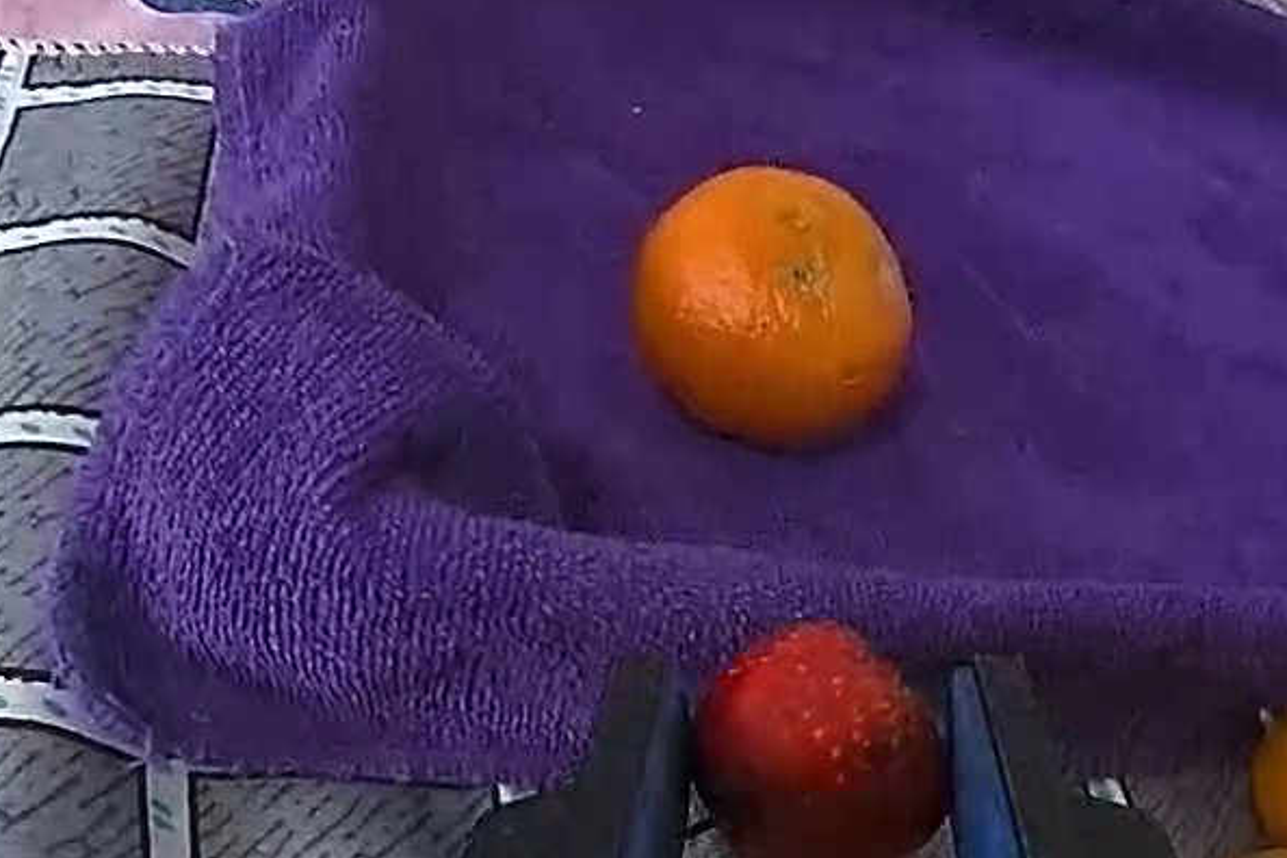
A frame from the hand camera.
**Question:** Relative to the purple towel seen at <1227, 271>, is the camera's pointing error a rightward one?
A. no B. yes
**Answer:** A

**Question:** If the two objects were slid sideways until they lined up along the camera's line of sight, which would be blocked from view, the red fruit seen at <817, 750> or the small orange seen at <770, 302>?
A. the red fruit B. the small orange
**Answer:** B

